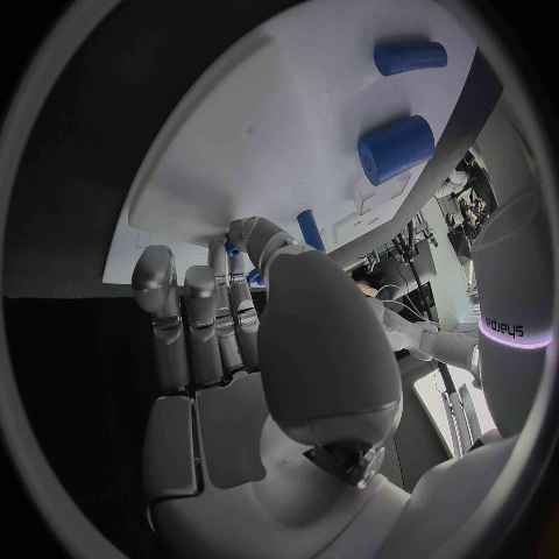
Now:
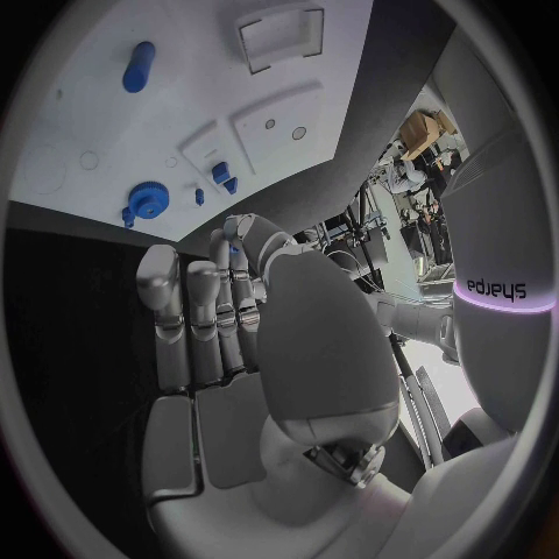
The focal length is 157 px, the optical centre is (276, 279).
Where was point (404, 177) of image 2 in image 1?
[447, 180]
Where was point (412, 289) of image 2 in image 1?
[463, 297]
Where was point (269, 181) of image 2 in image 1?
[345, 243]
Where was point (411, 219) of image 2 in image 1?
[456, 224]
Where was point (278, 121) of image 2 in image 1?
[363, 219]
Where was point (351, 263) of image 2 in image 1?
[399, 279]
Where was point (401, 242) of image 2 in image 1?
[449, 248]
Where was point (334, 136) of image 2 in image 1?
[395, 209]
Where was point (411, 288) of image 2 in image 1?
[462, 296]
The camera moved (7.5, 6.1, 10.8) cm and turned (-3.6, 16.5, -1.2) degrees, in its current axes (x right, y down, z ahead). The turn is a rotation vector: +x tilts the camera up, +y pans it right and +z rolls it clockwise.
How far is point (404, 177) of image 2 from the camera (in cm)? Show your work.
Same point in image 1: (447, 180)
Lens distortion: too large to triangulate
Depth by eye ≈ 184.0 cm
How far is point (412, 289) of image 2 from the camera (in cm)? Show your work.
Same point in image 1: (463, 297)
Lens distortion: too large to triangulate
Depth by eye ≈ 272.1 cm
